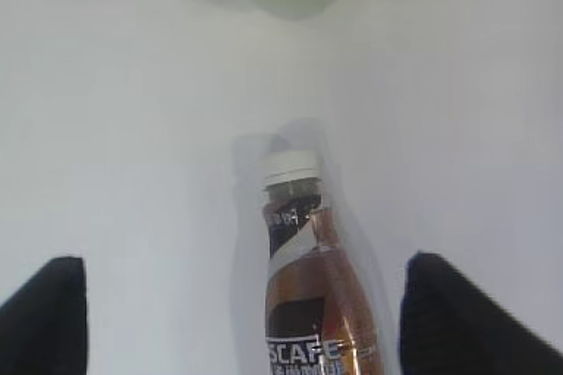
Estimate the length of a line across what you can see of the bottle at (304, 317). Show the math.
Actual size: about 5.6 cm
Edges: (265, 325), (369, 304)
Size in pixels = sqrt((369 - 265)^2 + (325 - 304)^2) = 106 px
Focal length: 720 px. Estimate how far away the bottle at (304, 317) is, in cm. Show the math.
Depth = focal length * actual size / size in pixels = 720 * 5.6 / 106 = 38.0 cm
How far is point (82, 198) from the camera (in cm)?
42.5
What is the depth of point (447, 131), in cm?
43.0
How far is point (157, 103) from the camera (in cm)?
43.3
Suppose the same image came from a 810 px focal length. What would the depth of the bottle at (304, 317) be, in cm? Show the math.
Depth = focal length * actual size / size in pixels = 810 * 5.6 / 106 = 42.8 cm
